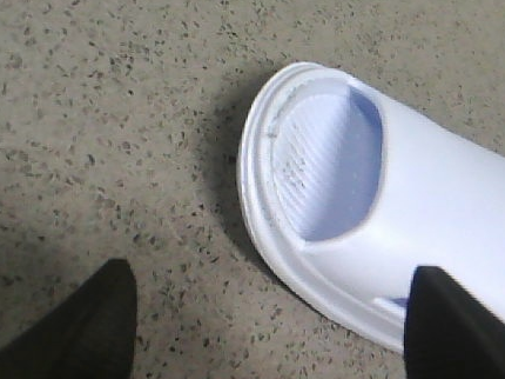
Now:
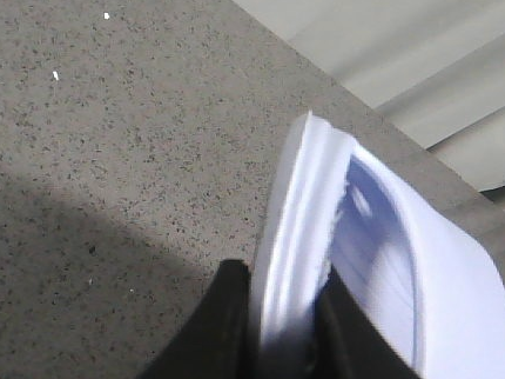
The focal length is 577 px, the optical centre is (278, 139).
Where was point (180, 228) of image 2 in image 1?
hidden
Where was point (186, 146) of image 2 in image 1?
[499, 117]
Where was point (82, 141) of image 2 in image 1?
[418, 84]
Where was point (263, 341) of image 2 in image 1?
moved
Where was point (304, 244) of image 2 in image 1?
moved
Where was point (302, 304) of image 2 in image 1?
moved
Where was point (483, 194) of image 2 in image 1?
out of view
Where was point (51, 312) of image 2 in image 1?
hidden
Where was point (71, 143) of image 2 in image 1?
[409, 83]
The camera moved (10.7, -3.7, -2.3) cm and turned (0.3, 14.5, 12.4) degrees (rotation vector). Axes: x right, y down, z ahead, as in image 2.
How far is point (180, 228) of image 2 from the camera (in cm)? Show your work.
In image 1: hidden, so can't triangulate
Estimated depth ≈ 38.6 cm
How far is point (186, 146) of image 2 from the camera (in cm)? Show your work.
In image 1: (499, 117)
Lens distortion: small
Corrected for the turn = (499, 117) rotated by (-0.3, -14.5, -12.4) degrees = (336, 92)
Shift in x = 336 − 186 = 150 px
Pixels from centre = 336 − 278 = 58 px
Depth = (focal length × move right − pixels from centre × move ahead) / shift = (577 × 10.7 − 58 × (-2.3)) / 150 = (6173.9 − (-133.4)) / 150 = 6307.3 / 150 = 42.0 cm
